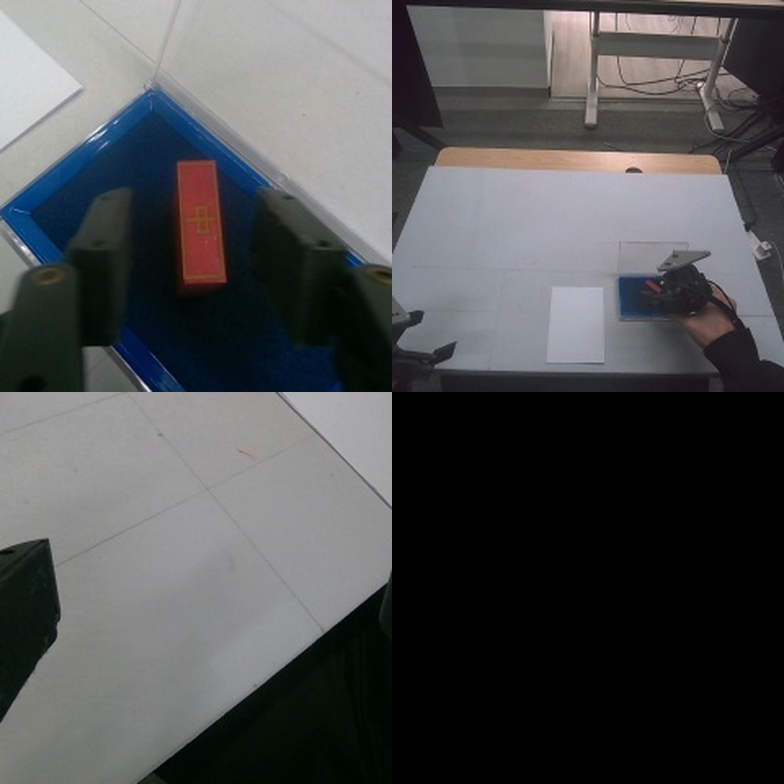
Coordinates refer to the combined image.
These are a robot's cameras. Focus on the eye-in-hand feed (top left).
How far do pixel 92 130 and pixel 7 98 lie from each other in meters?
0.046

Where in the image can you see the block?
(201,224)

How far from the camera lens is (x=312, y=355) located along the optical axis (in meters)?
0.122

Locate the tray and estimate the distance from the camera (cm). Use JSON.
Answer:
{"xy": [85, 164], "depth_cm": 13.8}

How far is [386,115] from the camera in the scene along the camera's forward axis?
0.582 feet

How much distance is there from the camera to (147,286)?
12.4cm

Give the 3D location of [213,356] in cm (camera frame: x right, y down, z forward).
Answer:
(0.5, 5.3, 11.8)

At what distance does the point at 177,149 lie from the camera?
144mm

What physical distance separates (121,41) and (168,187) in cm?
9.2

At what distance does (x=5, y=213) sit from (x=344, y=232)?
0.135 m

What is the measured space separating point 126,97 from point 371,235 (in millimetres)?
125

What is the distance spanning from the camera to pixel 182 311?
122 millimetres

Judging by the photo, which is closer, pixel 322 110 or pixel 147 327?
pixel 147 327

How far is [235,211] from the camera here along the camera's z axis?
0.451 feet

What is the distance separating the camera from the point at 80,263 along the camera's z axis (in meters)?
0.068

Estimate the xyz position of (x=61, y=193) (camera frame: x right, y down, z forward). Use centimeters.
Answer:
(-5.2, -0.1, 13.2)

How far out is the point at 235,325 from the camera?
12.3cm

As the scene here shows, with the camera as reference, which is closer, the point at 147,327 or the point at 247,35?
the point at 147,327

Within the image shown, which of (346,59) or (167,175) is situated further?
(346,59)
